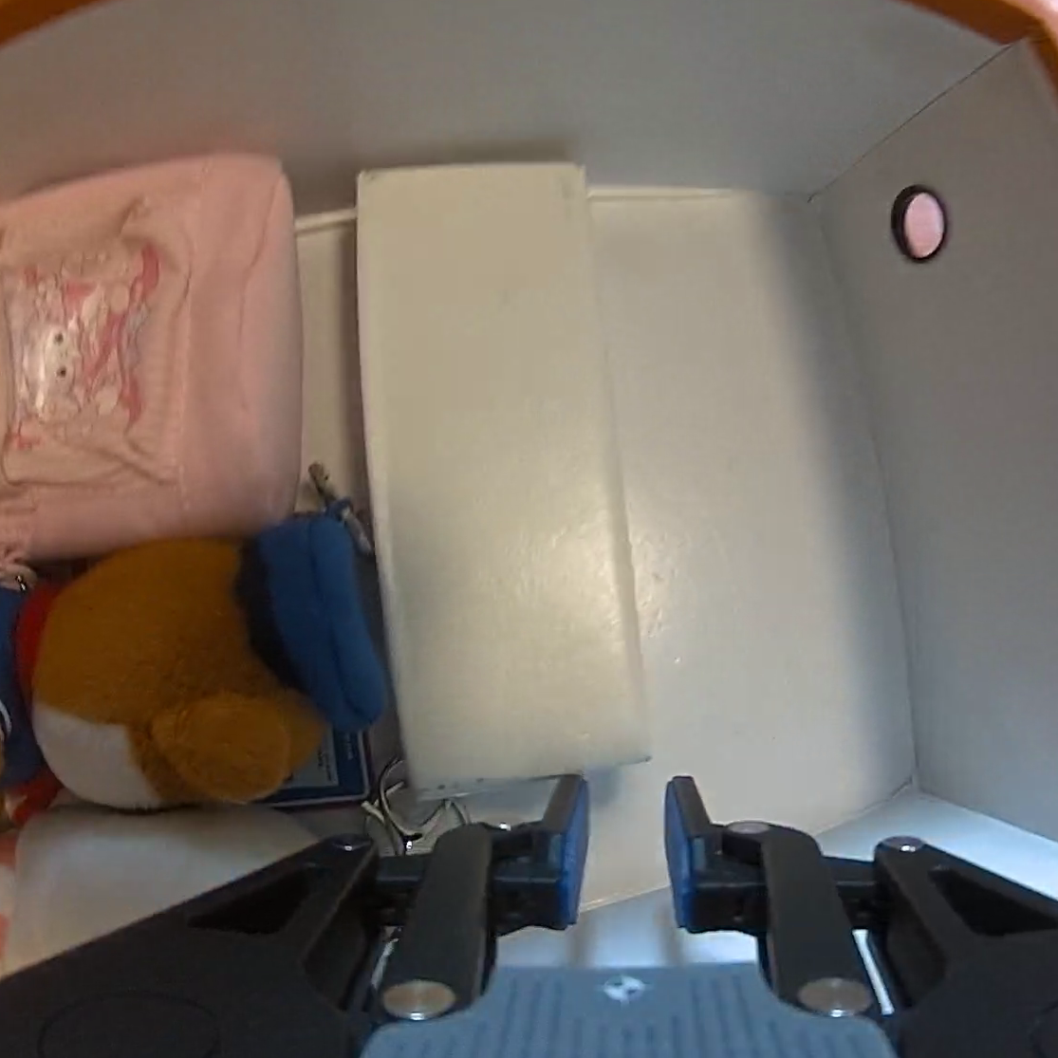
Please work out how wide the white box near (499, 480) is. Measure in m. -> 0.057 metres
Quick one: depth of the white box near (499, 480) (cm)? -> 15.6 centimetres
